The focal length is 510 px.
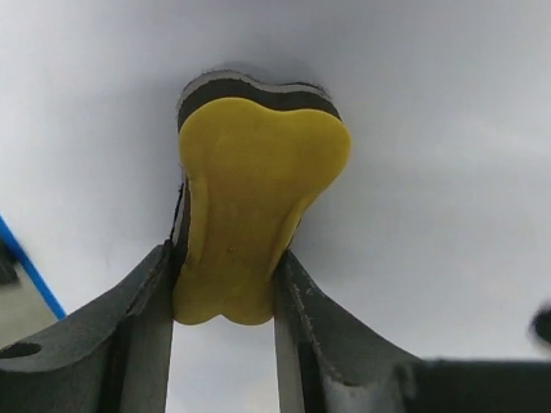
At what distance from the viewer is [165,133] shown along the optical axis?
145mm

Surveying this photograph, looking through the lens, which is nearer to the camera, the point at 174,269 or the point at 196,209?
the point at 196,209

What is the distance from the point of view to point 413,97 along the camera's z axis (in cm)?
12.4

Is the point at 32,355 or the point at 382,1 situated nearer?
the point at 32,355

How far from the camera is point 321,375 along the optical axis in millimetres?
66

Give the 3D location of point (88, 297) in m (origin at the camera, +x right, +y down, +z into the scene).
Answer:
(-0.075, 0.037, 0.198)

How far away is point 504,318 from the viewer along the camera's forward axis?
0.16 m

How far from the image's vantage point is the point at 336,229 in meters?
0.15

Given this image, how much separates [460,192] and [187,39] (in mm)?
82

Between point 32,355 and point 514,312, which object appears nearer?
point 32,355

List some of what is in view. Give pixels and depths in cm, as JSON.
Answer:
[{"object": "white board", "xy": [456, 81], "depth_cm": 12.0}, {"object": "eraser", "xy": [256, 203], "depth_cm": 11.7}]

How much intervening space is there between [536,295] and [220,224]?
9.8 centimetres

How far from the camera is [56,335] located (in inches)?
3.25

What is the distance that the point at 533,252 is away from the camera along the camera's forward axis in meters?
0.14

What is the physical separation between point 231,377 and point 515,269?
4.70 inches

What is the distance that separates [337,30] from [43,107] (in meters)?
0.09

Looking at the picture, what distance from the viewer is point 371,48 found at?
0.12 meters

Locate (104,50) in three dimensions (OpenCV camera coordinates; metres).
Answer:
(-0.046, -0.042, 0.133)
